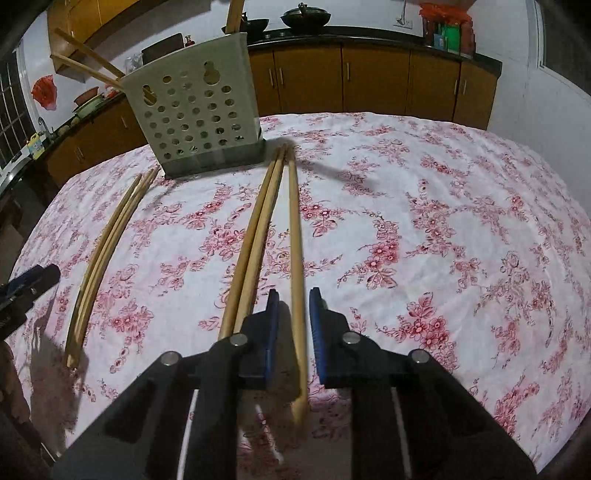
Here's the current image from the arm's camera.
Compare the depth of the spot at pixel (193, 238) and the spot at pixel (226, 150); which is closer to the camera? The spot at pixel (193, 238)
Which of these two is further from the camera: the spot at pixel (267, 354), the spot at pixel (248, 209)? The spot at pixel (248, 209)
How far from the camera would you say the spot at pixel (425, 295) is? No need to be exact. Approx. 12 cm
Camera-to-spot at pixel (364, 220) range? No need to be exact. Approx. 17 cm
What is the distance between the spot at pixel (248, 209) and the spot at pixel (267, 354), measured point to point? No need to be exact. Approx. 14 cm
